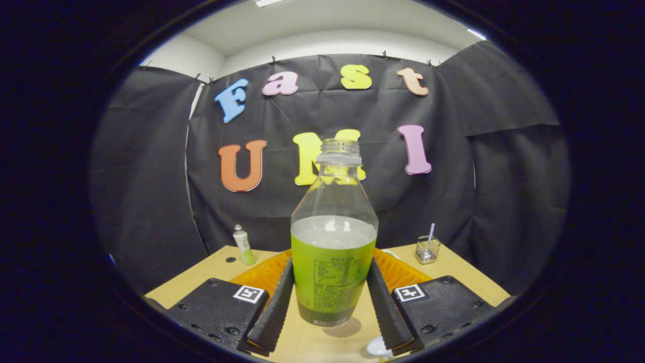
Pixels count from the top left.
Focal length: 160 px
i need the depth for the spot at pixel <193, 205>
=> Approximately 0.769 m
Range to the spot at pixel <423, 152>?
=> Approximately 0.722 m
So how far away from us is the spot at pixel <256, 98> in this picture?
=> Approximately 0.787 m
